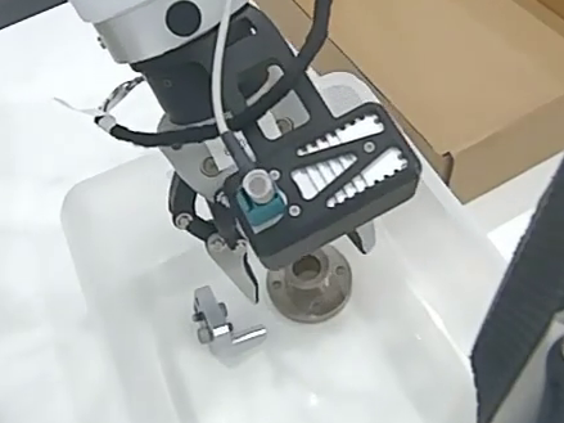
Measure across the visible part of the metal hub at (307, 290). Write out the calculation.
Real size ~ 5.2 cm
Endpoints: (275, 306), (350, 270)
Apparent size = sqrt((350 - 275)**2 + (306 - 270)**2) = 83 px
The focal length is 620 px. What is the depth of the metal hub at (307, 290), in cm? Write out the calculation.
Distance = focal length * real size / apparent size = 620 * 5.2 / 83 = 38.8 cm
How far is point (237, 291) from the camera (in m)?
0.399
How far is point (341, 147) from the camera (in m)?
0.224
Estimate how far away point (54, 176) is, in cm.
47.6
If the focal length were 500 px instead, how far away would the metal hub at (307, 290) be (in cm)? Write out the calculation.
Distance = focal length * real size / apparent size = 500 * 5.2 / 83 = 31.3 cm
